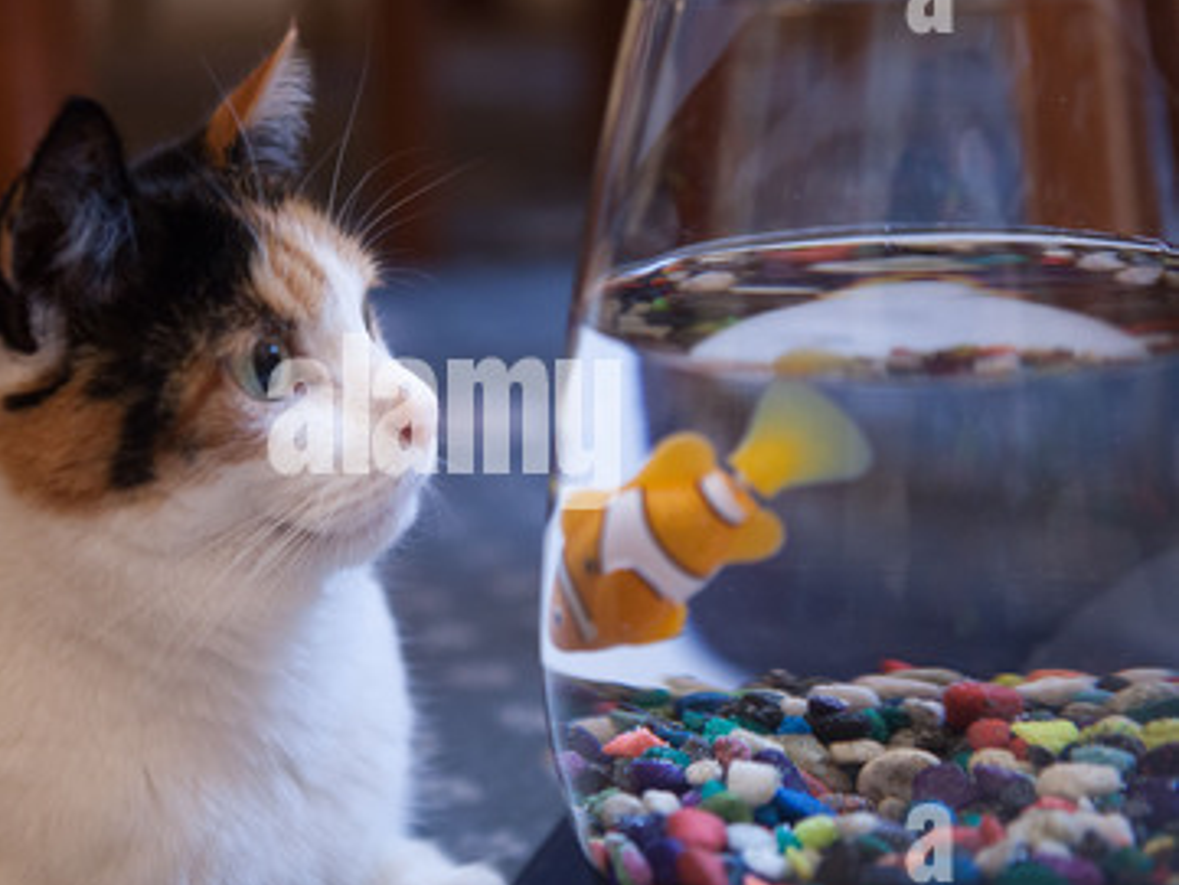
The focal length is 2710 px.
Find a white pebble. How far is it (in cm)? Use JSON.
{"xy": [1079, 778], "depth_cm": 53.0}
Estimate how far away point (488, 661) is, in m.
0.804
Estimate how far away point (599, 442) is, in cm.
56.1
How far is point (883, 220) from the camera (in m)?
0.566
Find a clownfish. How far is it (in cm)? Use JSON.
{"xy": [690, 520], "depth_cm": 55.1}
